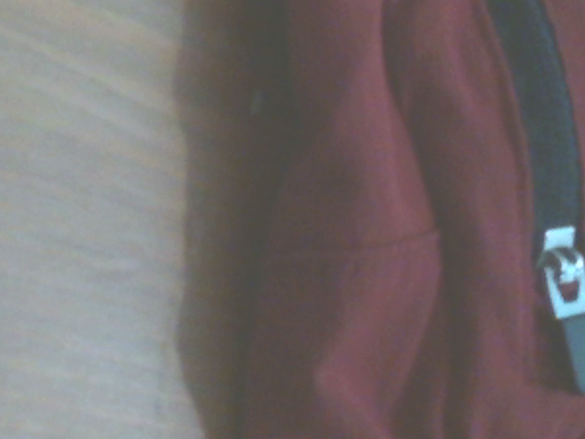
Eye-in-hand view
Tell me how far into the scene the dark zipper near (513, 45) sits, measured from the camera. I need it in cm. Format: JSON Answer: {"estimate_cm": 15.0}
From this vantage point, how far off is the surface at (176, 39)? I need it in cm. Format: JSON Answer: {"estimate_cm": 13.4}
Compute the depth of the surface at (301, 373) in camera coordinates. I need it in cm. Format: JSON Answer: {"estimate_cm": 13.3}
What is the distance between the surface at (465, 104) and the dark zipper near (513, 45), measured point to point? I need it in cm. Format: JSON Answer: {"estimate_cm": 1.2}
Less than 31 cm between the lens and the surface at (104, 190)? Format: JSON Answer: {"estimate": true}
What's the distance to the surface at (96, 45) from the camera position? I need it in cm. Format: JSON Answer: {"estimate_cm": 12.6}
